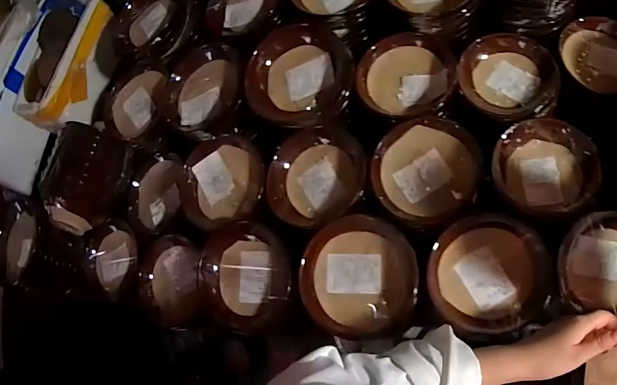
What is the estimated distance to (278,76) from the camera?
58.0 centimetres

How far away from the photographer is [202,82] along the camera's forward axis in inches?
24.28

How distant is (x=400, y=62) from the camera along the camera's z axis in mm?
586

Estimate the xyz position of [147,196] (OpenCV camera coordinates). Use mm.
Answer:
(-290, 5, 695)

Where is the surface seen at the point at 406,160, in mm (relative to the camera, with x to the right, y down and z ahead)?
(130, -43, 541)

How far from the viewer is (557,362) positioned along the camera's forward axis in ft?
1.032

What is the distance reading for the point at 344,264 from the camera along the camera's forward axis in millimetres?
519

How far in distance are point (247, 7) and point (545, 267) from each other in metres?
0.594

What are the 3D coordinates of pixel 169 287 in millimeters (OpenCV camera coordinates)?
(-226, 141, 616)

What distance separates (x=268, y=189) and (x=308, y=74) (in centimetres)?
16.5

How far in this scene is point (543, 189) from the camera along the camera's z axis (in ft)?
1.544

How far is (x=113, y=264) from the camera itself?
27.20 inches

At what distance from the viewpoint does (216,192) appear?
2.088 feet

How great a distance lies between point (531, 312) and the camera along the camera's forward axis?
0.400m
